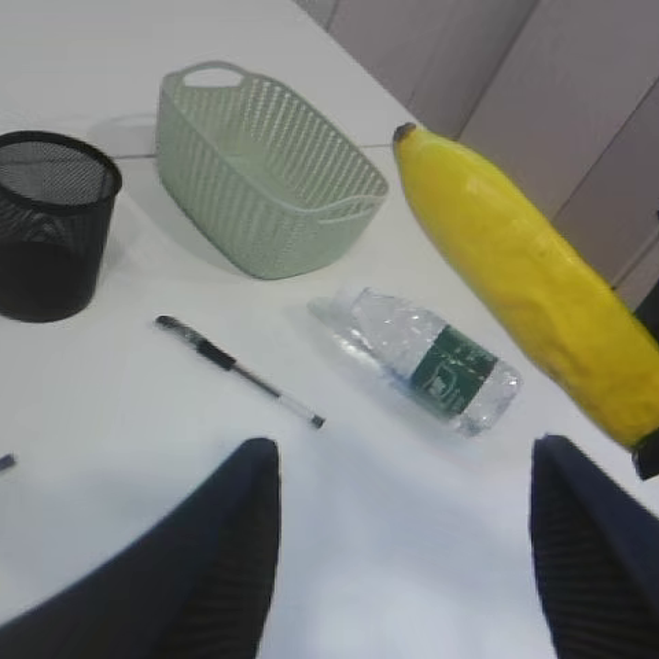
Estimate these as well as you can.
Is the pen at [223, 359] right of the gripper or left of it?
Left.

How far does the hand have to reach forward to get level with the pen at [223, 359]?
About 0.363 m.

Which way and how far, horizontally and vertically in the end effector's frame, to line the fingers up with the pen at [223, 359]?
Left 0.135 m; down 0.148 m.

